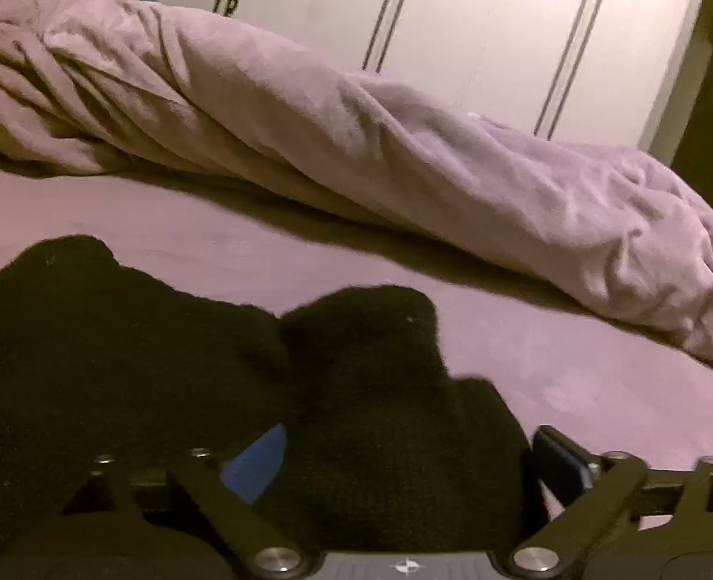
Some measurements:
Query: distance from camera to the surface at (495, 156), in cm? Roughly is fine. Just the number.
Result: 36
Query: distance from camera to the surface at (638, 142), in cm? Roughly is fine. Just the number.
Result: 160
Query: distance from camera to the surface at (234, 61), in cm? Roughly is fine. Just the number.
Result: 38
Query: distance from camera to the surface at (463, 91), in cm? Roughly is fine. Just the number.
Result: 171
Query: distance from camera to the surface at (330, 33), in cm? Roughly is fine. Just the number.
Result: 169
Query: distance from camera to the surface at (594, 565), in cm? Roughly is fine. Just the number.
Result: 5
